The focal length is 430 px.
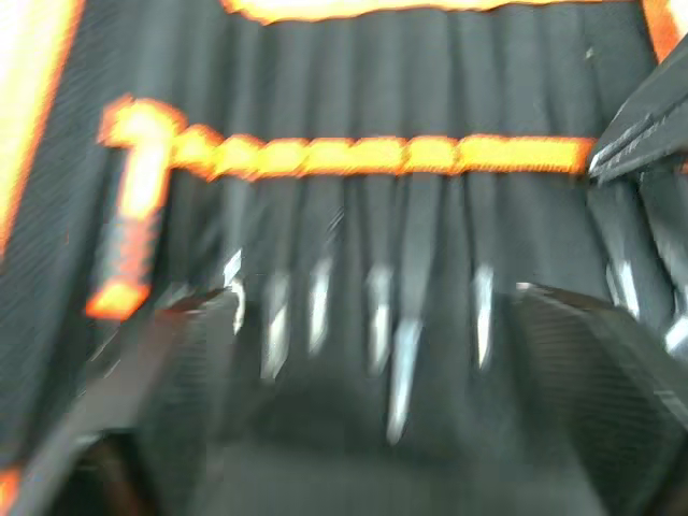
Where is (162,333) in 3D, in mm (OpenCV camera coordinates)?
(-30, 13, 70)

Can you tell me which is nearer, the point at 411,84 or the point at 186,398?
the point at 186,398

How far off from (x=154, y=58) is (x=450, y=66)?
0.352 feet

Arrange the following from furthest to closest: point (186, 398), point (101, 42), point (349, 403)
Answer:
point (101, 42)
point (349, 403)
point (186, 398)

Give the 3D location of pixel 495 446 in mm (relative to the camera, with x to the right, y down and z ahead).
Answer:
(38, 47, 105)

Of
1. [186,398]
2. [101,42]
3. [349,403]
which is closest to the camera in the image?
[186,398]

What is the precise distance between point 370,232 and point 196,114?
0.074 m

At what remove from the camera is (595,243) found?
131mm

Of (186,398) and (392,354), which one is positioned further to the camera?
(392,354)

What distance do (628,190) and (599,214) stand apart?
0.046 ft

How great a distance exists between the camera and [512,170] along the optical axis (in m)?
0.140

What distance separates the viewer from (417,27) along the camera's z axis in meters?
0.164

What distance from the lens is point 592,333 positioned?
2.82 inches

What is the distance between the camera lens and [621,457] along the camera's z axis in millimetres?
66

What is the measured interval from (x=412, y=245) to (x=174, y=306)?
76 mm

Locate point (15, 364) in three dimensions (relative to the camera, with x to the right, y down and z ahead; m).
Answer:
(-0.083, 0.028, 0.106)

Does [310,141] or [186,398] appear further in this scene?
[310,141]

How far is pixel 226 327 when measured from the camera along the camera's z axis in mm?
97

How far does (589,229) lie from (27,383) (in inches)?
6.48

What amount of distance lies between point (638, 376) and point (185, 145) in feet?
0.445

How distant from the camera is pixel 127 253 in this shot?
123 millimetres

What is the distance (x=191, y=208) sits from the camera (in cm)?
13.7

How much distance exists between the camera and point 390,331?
11.9 centimetres
